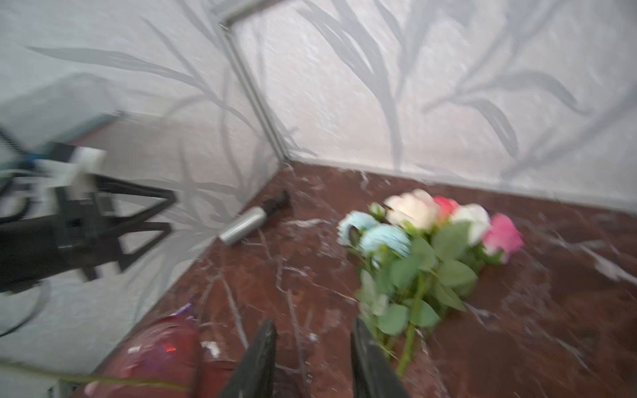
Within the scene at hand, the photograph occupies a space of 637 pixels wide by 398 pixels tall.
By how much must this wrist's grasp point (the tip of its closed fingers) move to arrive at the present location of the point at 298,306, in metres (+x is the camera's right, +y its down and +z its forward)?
(-0.019, 0.122, 0.295)

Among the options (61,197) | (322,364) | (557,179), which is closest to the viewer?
(61,197)

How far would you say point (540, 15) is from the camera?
0.276 meters

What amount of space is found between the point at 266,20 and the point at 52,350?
78.1 centimetres

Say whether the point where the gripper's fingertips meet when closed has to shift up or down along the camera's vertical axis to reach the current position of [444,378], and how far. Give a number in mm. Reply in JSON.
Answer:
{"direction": "down", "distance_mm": 148}

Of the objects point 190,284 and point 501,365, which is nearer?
point 501,365

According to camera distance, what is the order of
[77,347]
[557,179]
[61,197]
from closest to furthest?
1. [61,197]
2. [557,179]
3. [77,347]

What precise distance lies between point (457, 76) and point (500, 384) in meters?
0.398

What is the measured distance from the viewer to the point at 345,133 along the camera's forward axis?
57.9 centimetres

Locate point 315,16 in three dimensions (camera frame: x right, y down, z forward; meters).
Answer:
(0.010, -0.330, 0.427)

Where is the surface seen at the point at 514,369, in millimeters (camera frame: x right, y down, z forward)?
(230, 178, 252)

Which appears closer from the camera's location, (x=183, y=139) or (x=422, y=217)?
(x=422, y=217)

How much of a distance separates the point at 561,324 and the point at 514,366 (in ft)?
0.248

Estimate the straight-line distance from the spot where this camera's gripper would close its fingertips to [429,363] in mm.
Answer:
279

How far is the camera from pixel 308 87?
1.796ft

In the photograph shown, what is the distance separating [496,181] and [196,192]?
2.262 ft

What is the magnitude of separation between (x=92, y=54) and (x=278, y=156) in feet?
1.573

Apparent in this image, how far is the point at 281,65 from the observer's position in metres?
0.551

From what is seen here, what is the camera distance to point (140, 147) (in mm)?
497

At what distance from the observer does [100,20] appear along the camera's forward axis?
414mm

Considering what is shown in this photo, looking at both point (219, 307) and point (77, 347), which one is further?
point (77, 347)

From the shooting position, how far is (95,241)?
0.685 ft

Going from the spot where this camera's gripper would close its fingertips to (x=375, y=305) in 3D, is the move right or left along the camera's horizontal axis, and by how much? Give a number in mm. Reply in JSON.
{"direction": "right", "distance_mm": 88}

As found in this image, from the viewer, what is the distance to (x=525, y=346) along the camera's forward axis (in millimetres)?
261

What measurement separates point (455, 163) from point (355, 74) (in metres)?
0.267

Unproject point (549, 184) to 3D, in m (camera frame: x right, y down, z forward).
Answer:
(0.410, -0.027, 0.382)

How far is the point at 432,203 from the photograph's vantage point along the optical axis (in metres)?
0.345
